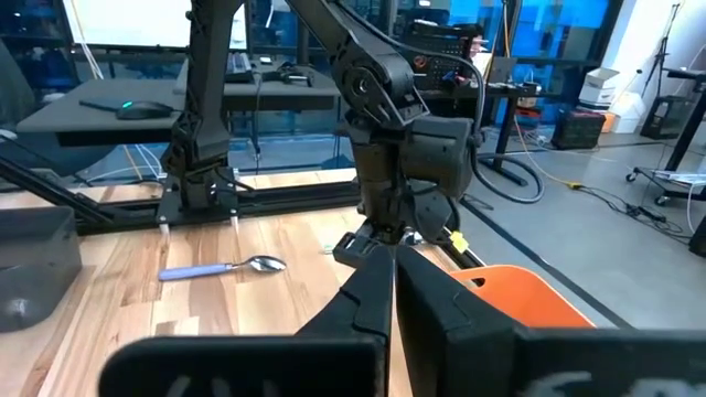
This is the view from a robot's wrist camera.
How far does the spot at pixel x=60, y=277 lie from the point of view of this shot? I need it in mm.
From where the picture was taken, the spot at pixel x=60, y=277 is about 431 mm away.

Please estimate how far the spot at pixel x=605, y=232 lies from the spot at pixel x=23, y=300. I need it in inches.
The Euclidean distance from the spot at pixel x=605, y=232 to the spot at pixel x=23, y=300 measures 114 in.

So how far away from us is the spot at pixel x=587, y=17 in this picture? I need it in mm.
Along the camera's viewing axis, the spot at pixel x=587, y=17 is 4464 mm out.

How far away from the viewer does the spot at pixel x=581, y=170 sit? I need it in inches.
The camera sees the spot at pixel x=581, y=170 at a depth of 137 in.

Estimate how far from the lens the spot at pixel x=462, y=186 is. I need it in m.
Measured from the camera, the spot at pixel x=462, y=186 is 0.37 m away.

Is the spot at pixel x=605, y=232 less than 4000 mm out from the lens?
yes

